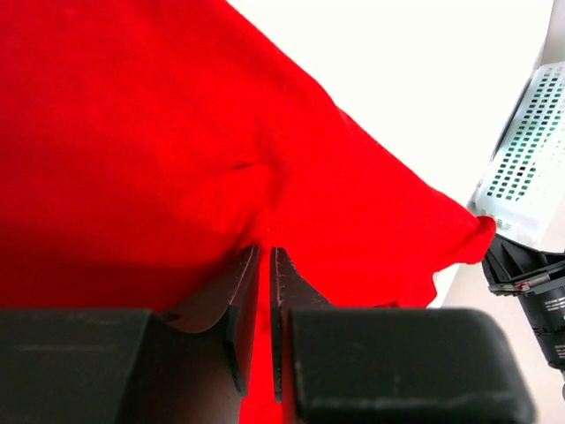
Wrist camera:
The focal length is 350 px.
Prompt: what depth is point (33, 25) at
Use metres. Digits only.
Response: 0.079

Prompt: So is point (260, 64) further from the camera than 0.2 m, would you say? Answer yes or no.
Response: no

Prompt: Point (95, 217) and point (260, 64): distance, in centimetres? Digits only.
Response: 7.6

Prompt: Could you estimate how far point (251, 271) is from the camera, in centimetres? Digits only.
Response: 11.7

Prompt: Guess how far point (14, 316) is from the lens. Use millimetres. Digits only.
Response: 35

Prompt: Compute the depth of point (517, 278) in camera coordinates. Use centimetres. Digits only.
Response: 47.9

